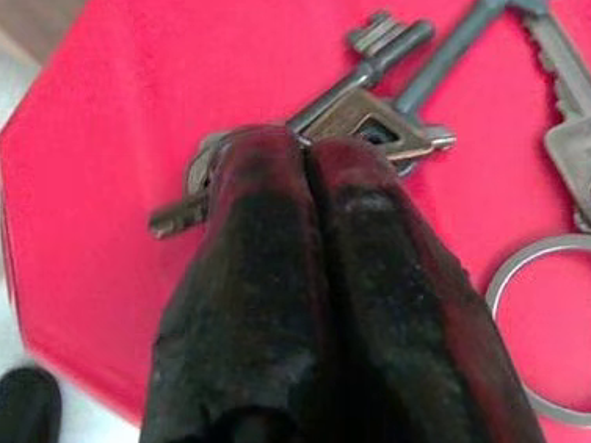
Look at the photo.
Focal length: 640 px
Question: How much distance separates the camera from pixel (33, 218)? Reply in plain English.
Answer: I'd estimate 14.8 centimeters.

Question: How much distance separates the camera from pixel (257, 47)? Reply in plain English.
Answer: I'd estimate 14.0 centimeters.

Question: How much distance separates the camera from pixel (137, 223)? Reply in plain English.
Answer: I'd estimate 14.2 centimeters.

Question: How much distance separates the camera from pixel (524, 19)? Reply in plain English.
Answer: I'd estimate 12.6 centimeters.

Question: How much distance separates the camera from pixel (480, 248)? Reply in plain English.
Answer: I'd estimate 12.0 centimeters.

